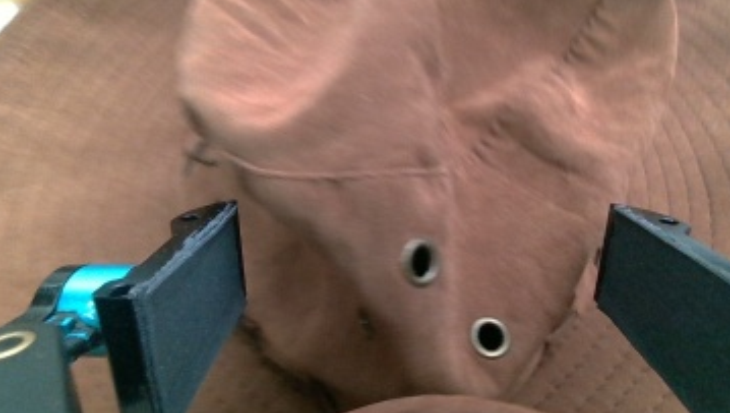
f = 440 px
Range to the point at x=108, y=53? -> 0.206 metres
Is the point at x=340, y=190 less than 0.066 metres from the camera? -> no
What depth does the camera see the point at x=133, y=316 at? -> 0.061 metres
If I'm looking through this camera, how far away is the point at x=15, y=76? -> 0.188 metres
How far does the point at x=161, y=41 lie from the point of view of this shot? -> 0.216 metres
